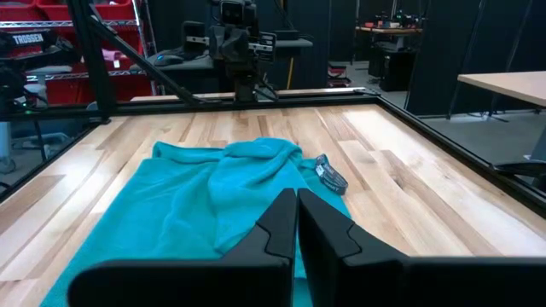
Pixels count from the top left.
With pixel (43, 291) as zero, what's the depth of pixel (540, 180) in metres? Format: JSON
Answer: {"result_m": 0.142}
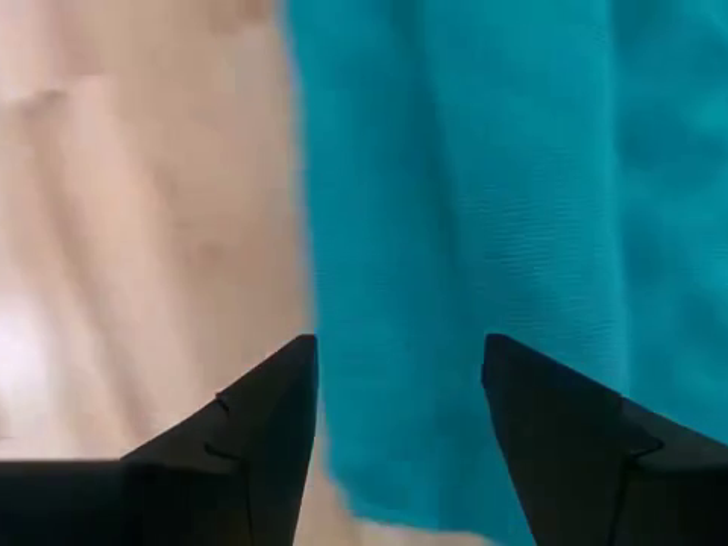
With pixel (658, 241) as zero, what's the depth of pixel (153, 234) in metres? Format: JSON
Answer: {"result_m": 0.030}
